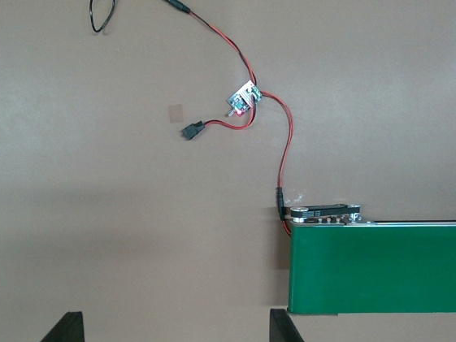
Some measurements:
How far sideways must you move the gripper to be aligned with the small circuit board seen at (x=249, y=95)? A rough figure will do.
I need to move sideways to line up with the small circuit board, and the move is 9cm to the right.
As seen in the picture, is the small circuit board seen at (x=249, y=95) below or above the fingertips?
In the picture, the small circuit board seen at (x=249, y=95) is above the fingertips.
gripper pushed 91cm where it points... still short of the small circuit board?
No.
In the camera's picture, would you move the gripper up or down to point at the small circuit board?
In the wrist camera image, pointing straight at the small circuit board requires the gripper to move up.
